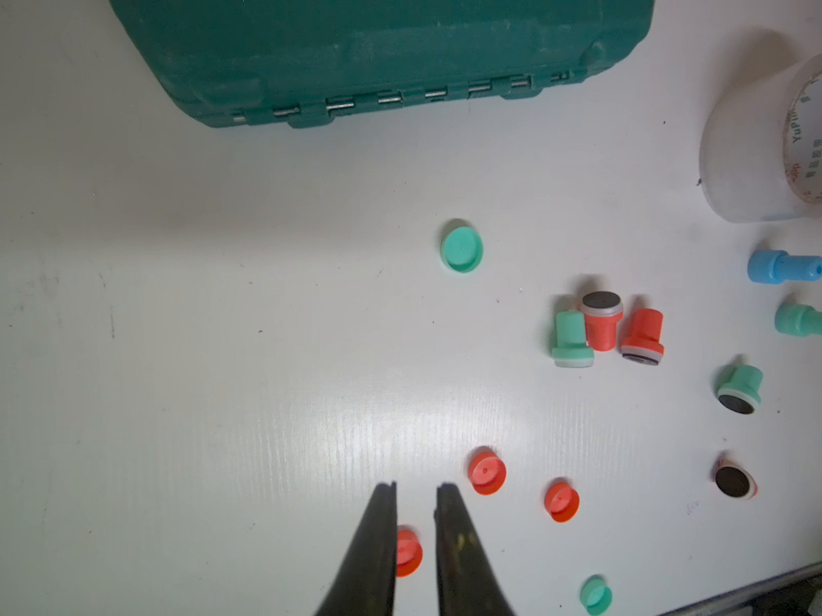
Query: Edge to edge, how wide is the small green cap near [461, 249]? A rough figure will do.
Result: My estimate is 1 in.
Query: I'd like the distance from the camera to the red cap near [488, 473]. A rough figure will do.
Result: Somewhere near 10 in.
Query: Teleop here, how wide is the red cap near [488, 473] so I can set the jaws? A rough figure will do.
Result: Roughly 1 in.
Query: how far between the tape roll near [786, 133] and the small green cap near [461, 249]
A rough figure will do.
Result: Approximately 9 in.
